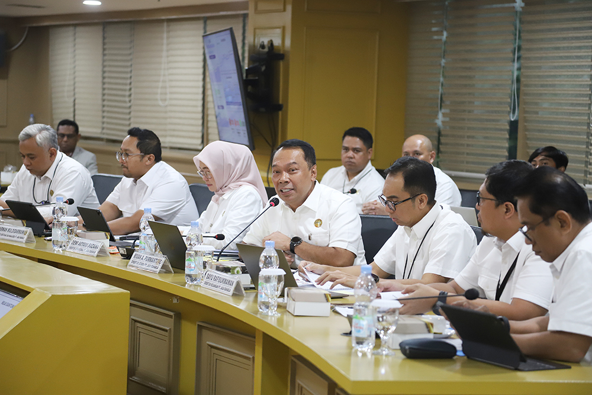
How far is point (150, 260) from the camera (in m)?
5.576
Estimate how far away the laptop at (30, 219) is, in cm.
717.6
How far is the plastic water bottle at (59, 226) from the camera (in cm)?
650.0
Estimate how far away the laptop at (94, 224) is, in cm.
651.2
